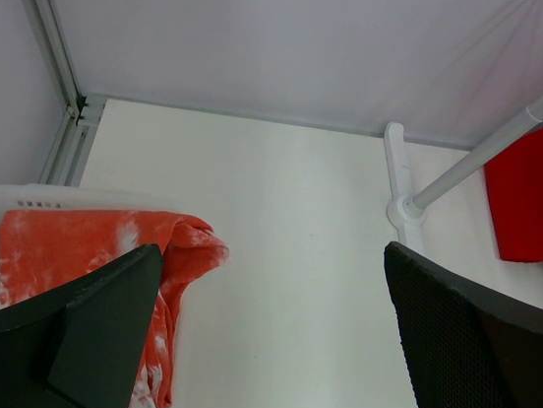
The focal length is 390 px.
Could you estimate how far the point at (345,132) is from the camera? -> 72.1 centimeters
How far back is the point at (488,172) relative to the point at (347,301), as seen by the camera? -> 16.8 centimeters
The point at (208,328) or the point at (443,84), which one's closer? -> the point at (208,328)
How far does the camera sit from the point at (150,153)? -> 60.9 centimeters
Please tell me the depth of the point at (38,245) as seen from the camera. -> 39.8 centimeters
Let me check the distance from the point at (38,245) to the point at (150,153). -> 25.1 centimeters
